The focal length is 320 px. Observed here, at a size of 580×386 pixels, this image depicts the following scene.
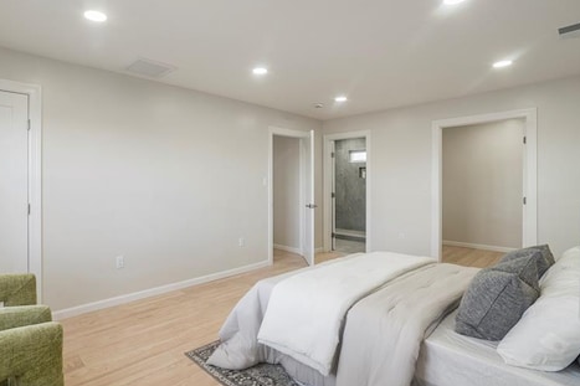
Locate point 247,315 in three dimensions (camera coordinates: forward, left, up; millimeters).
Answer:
(2234, 310, -847)

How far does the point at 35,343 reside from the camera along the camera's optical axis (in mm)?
1174

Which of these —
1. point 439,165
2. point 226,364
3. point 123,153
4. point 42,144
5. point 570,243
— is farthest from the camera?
point 439,165

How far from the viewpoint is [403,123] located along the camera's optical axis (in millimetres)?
5088

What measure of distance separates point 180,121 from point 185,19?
1.74 meters

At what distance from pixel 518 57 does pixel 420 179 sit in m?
2.02

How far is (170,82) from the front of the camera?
11.5 feet

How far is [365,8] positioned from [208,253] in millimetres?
3210

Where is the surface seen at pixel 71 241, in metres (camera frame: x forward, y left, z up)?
(2.86, 2.11, -0.46)

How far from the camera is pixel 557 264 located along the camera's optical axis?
86.8 inches

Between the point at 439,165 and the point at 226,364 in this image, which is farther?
the point at 439,165

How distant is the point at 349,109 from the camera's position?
17.0 ft

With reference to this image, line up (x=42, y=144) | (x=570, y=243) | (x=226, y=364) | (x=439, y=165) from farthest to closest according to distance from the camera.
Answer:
(x=439, y=165), (x=570, y=243), (x=42, y=144), (x=226, y=364)

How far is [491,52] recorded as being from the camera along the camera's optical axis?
9.99 feet

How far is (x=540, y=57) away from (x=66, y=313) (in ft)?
16.4

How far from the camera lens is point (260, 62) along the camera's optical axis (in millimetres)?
3041

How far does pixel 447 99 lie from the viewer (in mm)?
4695

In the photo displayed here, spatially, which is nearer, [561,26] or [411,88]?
[561,26]

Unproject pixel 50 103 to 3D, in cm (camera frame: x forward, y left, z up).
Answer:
(269, 222, 83)

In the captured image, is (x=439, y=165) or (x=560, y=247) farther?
(x=439, y=165)

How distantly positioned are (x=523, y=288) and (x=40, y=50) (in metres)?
3.73

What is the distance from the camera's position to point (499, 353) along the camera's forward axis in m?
1.56

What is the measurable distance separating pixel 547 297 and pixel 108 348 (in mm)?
2785
